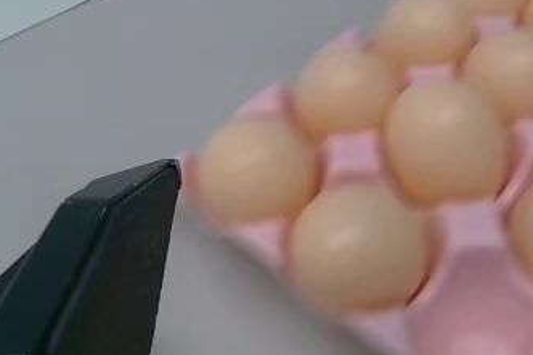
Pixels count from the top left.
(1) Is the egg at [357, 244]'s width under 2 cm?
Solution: no
